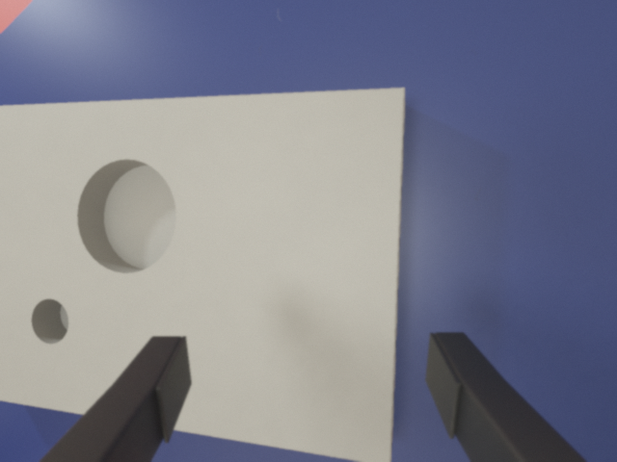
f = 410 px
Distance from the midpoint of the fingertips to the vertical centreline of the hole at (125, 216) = 10 centimeters
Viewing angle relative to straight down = 14 degrees
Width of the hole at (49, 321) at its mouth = 2 centimeters
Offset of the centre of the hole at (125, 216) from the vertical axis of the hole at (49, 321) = 6 centimeters
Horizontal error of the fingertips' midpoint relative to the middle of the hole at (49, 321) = 14 centimeters
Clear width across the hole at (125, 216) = 5 centimeters
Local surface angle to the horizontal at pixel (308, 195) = 0 degrees
